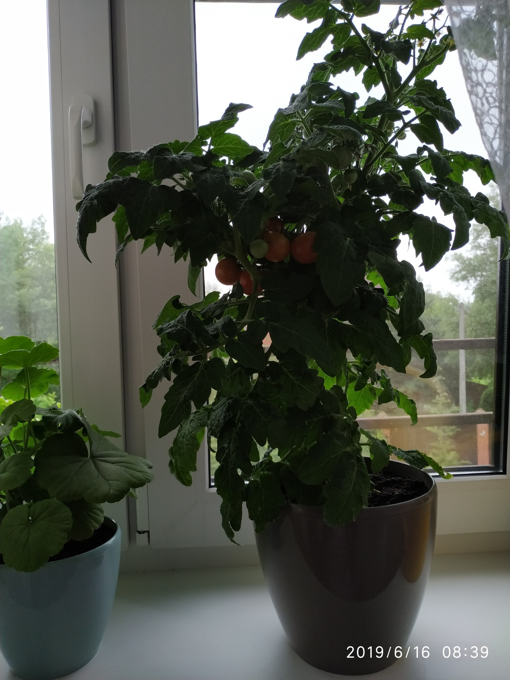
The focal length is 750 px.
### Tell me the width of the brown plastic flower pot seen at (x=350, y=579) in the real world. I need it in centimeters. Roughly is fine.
roughly 17 cm

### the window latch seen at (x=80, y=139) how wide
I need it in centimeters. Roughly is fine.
roughly 3 cm

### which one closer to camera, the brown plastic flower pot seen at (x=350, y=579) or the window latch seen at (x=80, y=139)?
the brown plastic flower pot

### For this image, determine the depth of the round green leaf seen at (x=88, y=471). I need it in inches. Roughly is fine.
roughly 29 in

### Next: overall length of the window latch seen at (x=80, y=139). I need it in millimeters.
roughly 130 mm

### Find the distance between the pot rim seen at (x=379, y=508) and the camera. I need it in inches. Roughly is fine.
roughly 28 in

